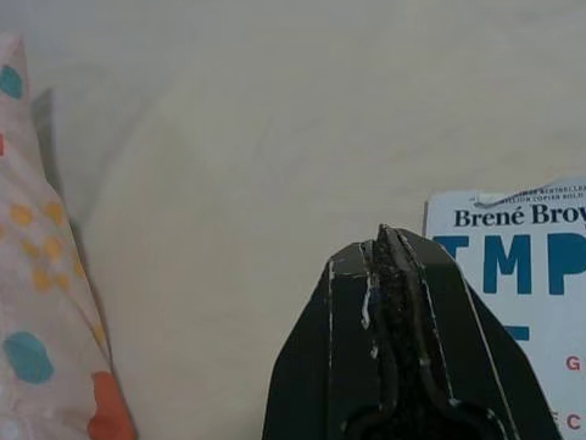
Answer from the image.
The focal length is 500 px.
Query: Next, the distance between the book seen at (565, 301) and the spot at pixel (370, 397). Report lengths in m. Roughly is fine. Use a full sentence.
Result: The distance separating the book seen at (565, 301) and the spot at pixel (370, 397) is roughly 0.26m.
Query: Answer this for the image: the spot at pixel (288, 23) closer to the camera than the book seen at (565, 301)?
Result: nope
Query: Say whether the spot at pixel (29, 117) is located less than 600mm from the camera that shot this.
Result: yep
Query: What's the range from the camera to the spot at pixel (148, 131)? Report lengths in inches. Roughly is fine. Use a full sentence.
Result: The spot at pixel (148, 131) appears at a camera distance of 17in.
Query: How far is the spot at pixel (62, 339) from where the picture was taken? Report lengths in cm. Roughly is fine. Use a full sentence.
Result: The distance between the lens and the spot at pixel (62, 339) is 29cm.
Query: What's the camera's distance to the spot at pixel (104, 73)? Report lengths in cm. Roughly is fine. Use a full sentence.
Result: The spot at pixel (104, 73) lies at roughly 49cm from the camera.
